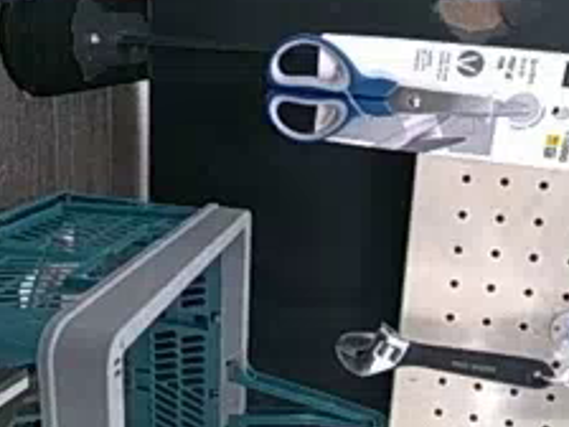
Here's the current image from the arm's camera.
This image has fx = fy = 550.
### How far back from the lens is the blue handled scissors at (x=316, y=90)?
0.372 m

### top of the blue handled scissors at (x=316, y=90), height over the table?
0.304 m

